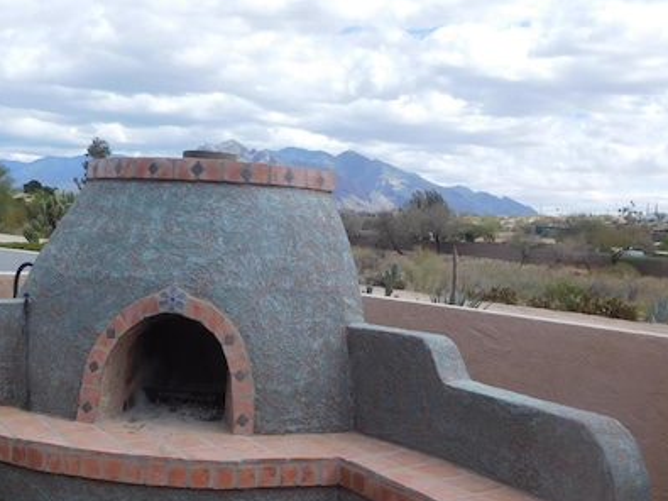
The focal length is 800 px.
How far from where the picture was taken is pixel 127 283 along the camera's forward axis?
16.5ft

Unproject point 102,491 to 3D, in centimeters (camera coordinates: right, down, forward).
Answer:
(-137, 142, 458)

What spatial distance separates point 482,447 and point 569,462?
61 cm

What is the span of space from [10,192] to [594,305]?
28490 millimetres

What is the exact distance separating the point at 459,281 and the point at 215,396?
14.5 m

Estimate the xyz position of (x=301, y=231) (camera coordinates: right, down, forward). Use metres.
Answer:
(-0.22, -0.13, 5.41)

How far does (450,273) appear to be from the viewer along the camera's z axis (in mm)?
21780

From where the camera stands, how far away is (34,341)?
5.31 meters

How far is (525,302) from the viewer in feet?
61.8

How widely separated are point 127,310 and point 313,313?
1.20 meters

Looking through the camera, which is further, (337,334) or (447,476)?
(337,334)

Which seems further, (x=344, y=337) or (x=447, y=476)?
(x=344, y=337)

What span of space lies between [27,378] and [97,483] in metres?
1.14

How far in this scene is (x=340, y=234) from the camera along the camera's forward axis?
574cm

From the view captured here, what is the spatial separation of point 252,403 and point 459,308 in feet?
7.19

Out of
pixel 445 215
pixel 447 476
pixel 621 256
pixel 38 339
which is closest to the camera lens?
pixel 447 476

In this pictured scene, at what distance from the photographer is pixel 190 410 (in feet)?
18.5

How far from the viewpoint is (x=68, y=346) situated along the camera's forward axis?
201 inches

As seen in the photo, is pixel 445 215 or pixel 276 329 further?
pixel 445 215

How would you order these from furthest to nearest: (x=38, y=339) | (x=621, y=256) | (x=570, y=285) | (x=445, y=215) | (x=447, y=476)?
1. (x=445, y=215)
2. (x=621, y=256)
3. (x=570, y=285)
4. (x=38, y=339)
5. (x=447, y=476)

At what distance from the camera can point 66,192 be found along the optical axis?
2196 centimetres

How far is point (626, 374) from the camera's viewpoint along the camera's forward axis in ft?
17.5

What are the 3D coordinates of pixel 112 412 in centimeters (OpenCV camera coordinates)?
(-148, 108, 522)
